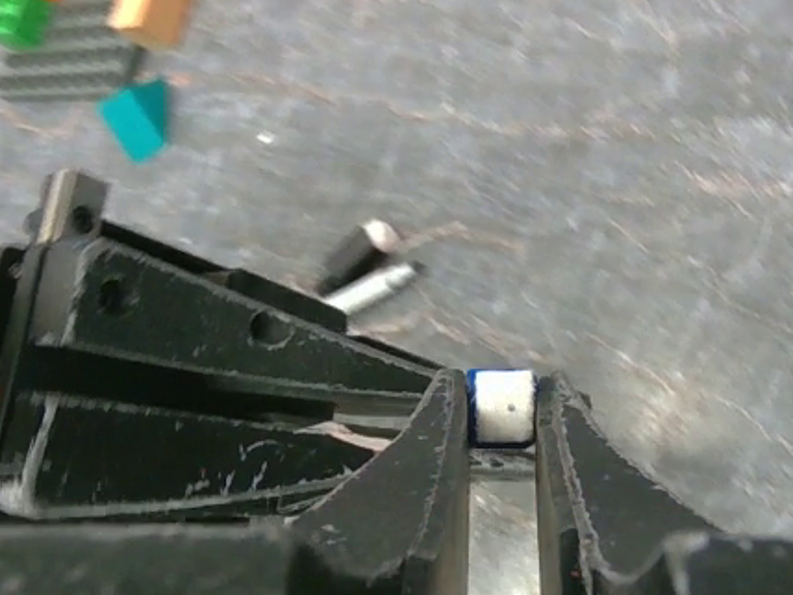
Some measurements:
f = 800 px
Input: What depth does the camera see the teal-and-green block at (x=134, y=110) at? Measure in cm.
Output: Maybe 41.7 centimeters.
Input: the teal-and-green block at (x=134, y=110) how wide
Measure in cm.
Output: 3.2 centimeters, roughly.
